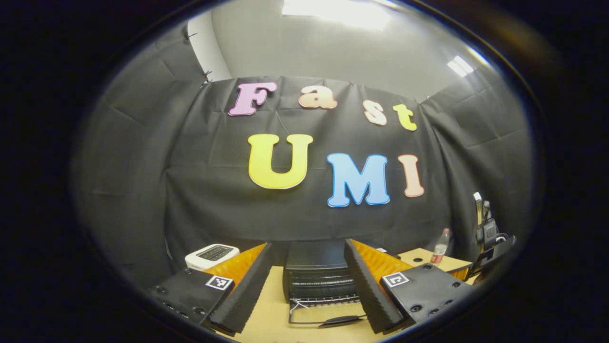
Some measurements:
(1) Is the point at (337, 75) further away from the camera than the point at (420, 247)? Yes or no?
Solution: Yes
(2) camera to the point at (358, 213) distance pls
Roughly is fine.
Solution: 75 cm
(3) Between the point at (364, 178) and the point at (337, 75), how far is it? Roughly is fine.
Solution: 230 cm
